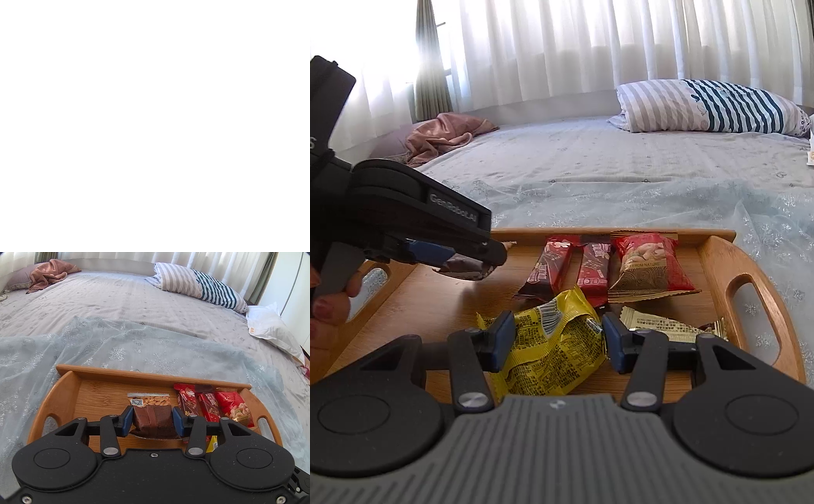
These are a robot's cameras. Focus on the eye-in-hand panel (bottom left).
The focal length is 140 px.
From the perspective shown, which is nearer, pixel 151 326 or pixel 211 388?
pixel 211 388

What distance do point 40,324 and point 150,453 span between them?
1.335 ft

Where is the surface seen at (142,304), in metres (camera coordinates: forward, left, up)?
(0.515, 0.048, 0.271)

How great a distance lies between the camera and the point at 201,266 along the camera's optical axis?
111.0cm

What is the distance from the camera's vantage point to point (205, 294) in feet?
2.996

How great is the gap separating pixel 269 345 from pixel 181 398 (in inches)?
33.42

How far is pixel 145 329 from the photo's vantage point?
341mm

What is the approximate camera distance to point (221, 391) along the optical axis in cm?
22.6

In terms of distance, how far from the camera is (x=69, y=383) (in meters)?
0.171

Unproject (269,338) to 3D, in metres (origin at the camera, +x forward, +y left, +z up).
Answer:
(0.662, -0.703, 0.219)

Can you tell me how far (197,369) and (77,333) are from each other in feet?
0.834

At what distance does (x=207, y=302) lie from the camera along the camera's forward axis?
3.106 ft

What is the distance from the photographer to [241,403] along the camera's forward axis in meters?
0.199

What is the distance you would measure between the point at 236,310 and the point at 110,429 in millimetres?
1365

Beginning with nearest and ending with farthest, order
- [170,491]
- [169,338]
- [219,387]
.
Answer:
[170,491]
[219,387]
[169,338]

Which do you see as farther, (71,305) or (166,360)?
(71,305)

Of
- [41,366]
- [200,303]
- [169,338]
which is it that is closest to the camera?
[41,366]

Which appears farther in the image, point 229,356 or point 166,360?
point 229,356

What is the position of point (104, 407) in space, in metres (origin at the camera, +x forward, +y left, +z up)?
(0.178, 0.066, -0.043)

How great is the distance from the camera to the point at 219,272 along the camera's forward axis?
114.6 centimetres

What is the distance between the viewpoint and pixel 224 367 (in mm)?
335

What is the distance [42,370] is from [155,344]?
0.232m

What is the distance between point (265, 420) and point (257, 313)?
3.755ft
